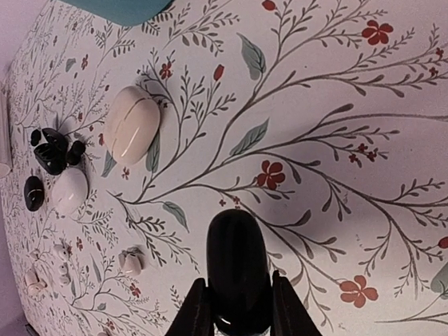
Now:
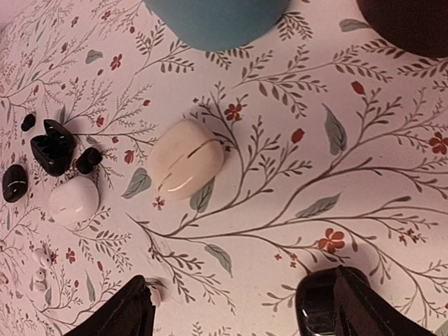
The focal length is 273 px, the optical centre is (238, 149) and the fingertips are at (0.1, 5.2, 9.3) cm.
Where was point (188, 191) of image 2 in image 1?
[135, 152]
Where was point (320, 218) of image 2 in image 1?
[253, 151]
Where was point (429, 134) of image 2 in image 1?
[360, 26]
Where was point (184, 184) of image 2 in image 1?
[129, 146]
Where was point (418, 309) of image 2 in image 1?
[398, 251]
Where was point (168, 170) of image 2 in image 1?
[113, 137]
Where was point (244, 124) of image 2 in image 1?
[175, 78]
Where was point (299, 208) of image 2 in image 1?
[231, 145]
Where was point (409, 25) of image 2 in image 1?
out of view
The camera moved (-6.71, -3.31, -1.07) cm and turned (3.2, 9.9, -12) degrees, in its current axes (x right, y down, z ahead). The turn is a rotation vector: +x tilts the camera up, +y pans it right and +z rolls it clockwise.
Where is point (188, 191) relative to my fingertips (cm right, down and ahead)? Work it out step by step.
In image 1: (135, 152)
Lens distortion: small
With the camera's turn undone = (135, 152) rotated by (-3.2, -9.9, 12) degrees = (77, 140)
Disparity in x = 77 - 188 = -111 px
Pixels from centre = 77 - 238 = -161 px
Depth = (focal length * move right - pixels from centre * move ahead) / disparity = (273 * (-6.71) - (-161) * (-1.07)) / (-111) = (-1831.83 - 172.27) / (-111) = -2004.1 / (-111) = 18.1 cm
Right of the camera = (x - centre x) * depth / focal length = (188 - 238) * 18.1 / 273 = -3.3 cm
Down from the camera = (y - centre y) * depth / focal length = (191 - 149) * 18.1 / 273 = 2.8 cm
Offset = (right, down, depth) - fingertips = (-3.3, 2.8, 18.1) - (0.1, 5.2, 9.3) = (-3.4, -2.4, 8.8) cm
Is that point where the fingertips would close? no
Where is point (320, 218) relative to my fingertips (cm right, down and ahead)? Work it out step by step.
In image 1: (253, 151)
Lens distortion: small
With the camera's turn undone = (253, 151) rotated by (-3.2, -9.9, 12) degrees = (204, 164)
Disparity in x = 204 - 320 = -116 px
Pixels from centre = 204 - 238 = -34 px
Depth = (focal length * move right - pixels from centre * move ahead) / disparity = (273 * (-6.71) - (-34) * (-1.07)) / (-116) = (-1831.83 - 36.38) / (-116) = -1868.21 / (-116) = 16.1 cm
Right of the camera: about 5.1 cm
Down from the camera: about 4.3 cm
Offset = (right, down, depth) - fingertips = (5.1, 4.3, 16.1) - (0.1, 5.2, 9.3) = (5.0, -0.9, 6.8) cm
Is that point where the fingertips would close? no
